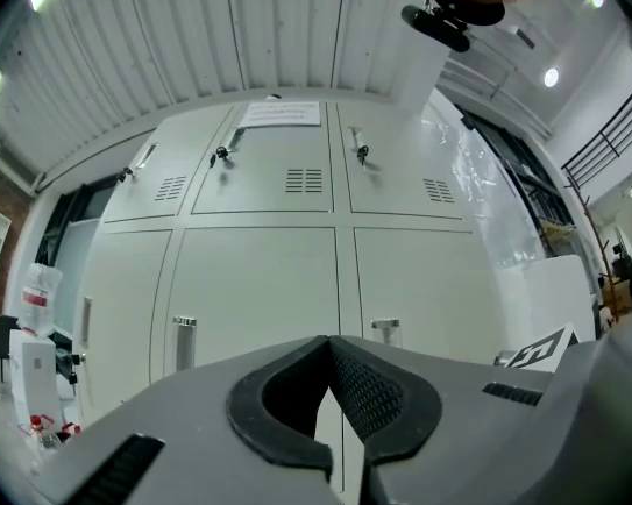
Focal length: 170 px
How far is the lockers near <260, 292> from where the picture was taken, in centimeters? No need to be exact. 24 centimeters, roughly.
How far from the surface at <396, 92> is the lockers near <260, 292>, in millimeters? Around 1682 millimeters.
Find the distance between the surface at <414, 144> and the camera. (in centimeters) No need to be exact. 38 centimeters, roughly.
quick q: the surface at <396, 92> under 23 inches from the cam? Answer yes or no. No.
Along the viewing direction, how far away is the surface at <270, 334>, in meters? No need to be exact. Roughly 0.22 meters from the viewpoint.
